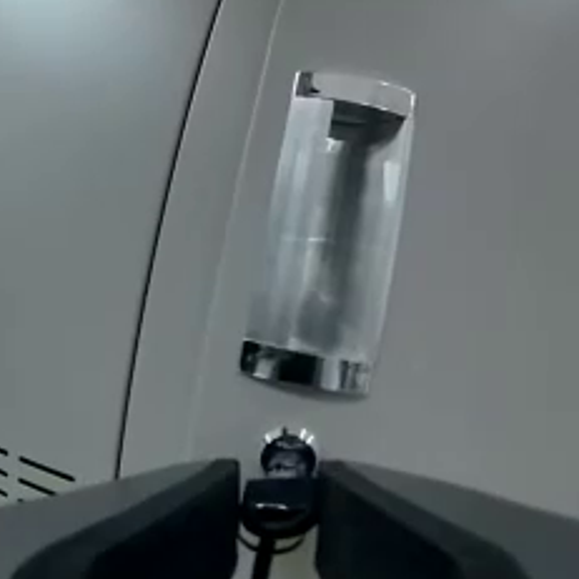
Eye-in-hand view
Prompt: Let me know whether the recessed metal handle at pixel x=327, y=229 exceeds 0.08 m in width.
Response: no

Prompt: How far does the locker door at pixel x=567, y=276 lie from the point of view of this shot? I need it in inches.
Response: About 4.8 in from the camera.

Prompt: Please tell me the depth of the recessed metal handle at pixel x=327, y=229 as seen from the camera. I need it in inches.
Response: It's roughly 5.2 in from the lens.

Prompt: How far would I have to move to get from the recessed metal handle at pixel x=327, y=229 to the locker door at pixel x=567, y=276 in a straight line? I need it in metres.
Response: ~0.094 m

